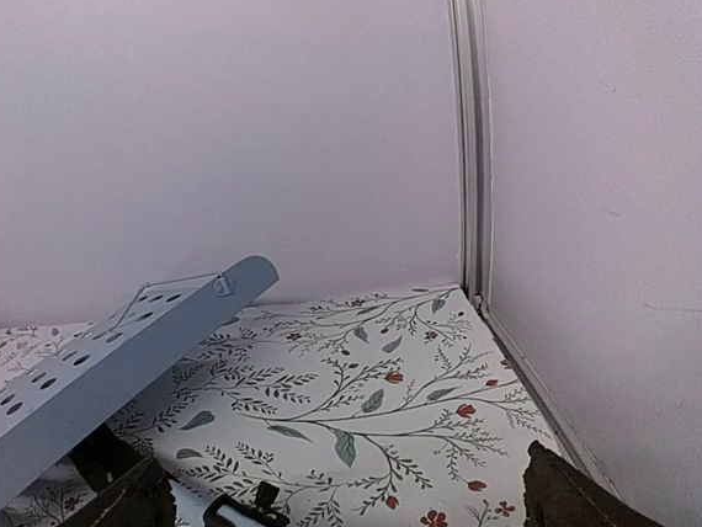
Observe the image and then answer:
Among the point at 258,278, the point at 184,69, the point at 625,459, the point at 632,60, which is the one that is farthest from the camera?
the point at 184,69

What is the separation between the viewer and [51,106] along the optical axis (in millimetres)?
410

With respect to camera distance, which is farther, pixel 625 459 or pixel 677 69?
pixel 625 459

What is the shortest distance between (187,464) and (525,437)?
0.832ft

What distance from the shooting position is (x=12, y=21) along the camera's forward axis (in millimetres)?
358

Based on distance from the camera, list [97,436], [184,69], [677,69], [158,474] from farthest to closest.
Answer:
[184,69] > [97,436] > [677,69] > [158,474]

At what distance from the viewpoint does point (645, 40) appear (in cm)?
18.4

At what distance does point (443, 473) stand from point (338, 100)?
38.7cm

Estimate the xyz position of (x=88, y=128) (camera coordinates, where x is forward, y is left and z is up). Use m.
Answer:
(0.428, 0.322, 0.167)

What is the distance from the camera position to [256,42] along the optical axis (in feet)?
1.368

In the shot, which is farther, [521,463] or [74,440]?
[521,463]

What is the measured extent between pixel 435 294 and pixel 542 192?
18.7cm

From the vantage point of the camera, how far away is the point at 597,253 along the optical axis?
0.911 feet

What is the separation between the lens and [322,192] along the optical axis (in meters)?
0.487

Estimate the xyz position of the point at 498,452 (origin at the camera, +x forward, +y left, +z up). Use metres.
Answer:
(0.266, -0.105, -0.134)

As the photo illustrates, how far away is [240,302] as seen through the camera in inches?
13.45

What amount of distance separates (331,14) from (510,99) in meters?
0.216

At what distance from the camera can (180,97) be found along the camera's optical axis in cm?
43.0

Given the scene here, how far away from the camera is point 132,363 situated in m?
0.256

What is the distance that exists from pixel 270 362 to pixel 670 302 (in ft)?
1.124

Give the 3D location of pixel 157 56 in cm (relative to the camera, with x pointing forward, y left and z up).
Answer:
(40.9, 22.2, 24.1)

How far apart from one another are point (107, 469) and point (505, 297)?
43.6 cm

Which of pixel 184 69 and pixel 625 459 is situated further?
pixel 184 69
